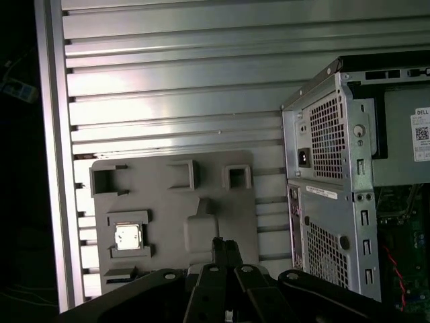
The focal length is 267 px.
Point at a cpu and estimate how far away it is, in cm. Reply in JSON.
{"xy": [128, 237], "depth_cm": 34.9}
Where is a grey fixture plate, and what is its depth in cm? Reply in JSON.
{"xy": [162, 202], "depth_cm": 36.2}
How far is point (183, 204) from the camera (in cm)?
36.2
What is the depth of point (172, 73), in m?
0.366
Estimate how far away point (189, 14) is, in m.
0.365
